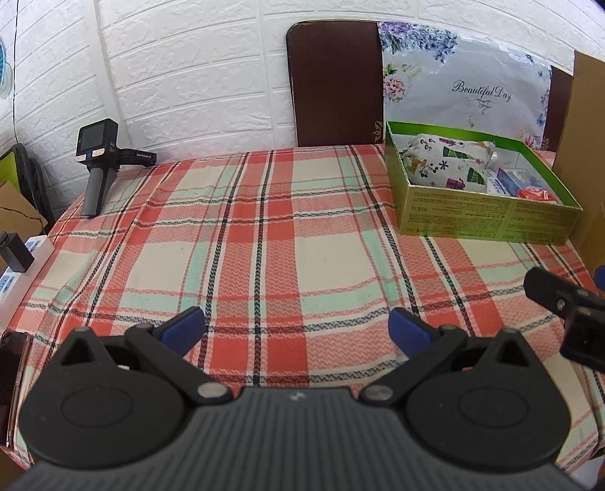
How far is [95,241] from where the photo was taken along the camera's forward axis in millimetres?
361

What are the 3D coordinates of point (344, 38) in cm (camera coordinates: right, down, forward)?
(8.8, -36.3, 39.8)

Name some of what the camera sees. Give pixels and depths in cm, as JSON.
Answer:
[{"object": "green open box", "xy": [488, 221], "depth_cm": 27.5}, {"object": "white printed cloth pouch", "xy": [450, 162], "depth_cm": 29.7}, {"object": "brown board", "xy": [333, 83], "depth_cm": 45.5}, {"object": "plaid tablecloth", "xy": [265, 246], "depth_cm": 32.4}, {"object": "blue packet", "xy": [516, 179], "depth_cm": 29.7}]

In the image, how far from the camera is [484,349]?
0.074 meters

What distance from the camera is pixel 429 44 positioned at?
0.386m

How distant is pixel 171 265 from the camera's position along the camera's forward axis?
1.009ft

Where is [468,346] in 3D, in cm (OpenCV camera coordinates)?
(5.9, 3.5, 7.8)

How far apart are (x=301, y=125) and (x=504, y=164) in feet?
1.319

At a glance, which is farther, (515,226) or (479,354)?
(515,226)

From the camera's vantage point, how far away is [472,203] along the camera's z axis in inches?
10.43

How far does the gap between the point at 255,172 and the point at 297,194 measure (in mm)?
110

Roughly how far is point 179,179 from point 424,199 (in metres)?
0.398

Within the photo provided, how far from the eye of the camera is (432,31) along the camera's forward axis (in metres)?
0.370

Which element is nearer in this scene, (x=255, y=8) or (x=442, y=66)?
(x=255, y=8)

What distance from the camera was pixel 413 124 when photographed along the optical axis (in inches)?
15.94

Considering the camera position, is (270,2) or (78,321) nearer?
(78,321)

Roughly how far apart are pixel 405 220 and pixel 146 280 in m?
0.303

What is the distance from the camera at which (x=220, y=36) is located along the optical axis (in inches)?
15.75
